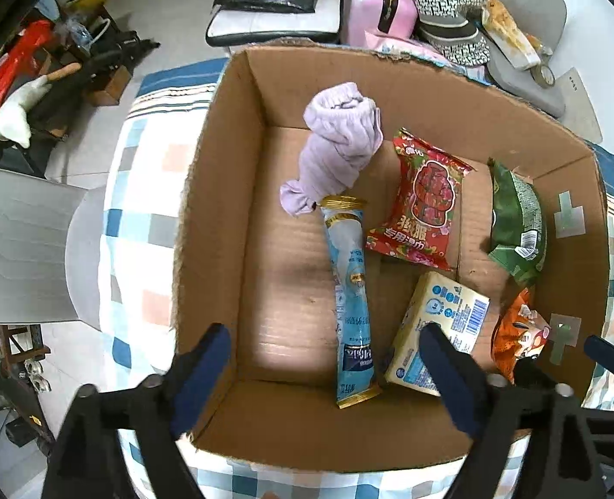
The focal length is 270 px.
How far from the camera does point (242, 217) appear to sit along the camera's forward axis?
209 mm

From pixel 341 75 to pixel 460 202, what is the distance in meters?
0.166

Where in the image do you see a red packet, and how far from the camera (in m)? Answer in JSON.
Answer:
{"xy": [420, 199], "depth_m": 0.202}

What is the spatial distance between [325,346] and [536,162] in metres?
0.294

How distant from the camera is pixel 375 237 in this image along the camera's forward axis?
20.9 centimetres

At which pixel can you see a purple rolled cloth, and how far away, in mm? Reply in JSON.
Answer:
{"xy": [333, 148], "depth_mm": 172}

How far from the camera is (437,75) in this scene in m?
0.135

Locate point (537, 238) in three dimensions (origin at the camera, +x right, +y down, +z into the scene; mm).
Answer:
(205, -11, 170)

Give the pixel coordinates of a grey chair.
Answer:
[528, 14]

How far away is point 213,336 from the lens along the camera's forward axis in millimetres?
93

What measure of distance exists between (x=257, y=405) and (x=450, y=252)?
216 millimetres

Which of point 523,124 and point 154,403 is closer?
point 154,403

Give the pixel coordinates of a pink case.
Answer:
(376, 9)

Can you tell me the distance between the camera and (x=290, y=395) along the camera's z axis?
0.644 ft

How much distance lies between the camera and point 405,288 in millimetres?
225

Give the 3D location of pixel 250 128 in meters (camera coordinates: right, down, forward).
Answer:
(-0.046, -0.095, 0.191)

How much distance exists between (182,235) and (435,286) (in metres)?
0.178

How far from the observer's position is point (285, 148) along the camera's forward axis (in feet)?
0.764

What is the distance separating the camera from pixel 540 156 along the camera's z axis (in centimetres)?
18.0

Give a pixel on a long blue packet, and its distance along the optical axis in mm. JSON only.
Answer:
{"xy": [351, 286], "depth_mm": 194}

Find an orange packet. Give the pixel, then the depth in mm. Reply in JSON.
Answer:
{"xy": [520, 334], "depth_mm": 176}

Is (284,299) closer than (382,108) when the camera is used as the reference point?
No

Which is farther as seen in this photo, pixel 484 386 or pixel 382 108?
pixel 382 108
